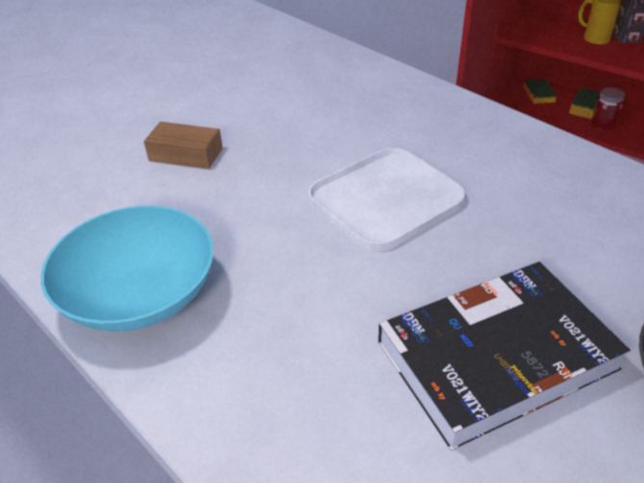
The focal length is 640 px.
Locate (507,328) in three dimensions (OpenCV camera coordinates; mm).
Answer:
(162, 76, 558)

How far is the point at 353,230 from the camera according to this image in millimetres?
695

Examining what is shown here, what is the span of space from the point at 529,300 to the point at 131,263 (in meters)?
0.395

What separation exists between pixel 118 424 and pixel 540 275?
36.09 inches

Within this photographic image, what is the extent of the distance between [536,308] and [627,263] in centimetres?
14.7

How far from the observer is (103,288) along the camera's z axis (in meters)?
0.640

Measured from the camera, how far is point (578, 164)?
77.8cm

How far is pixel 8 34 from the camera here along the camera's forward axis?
109.2 cm

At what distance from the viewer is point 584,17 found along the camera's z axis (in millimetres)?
1922

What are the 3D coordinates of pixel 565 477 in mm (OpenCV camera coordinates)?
(186, 180, 484)

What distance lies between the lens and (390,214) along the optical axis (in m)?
0.714

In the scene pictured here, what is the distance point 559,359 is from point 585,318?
0.184 feet

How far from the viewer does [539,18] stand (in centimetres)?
193.4

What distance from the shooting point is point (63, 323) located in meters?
0.614

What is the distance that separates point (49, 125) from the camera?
0.876m

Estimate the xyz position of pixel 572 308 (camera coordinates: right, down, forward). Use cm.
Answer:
(22.6, 6.0, 57.2)

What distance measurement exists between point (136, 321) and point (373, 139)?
16.08 inches

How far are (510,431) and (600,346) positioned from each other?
0.109m
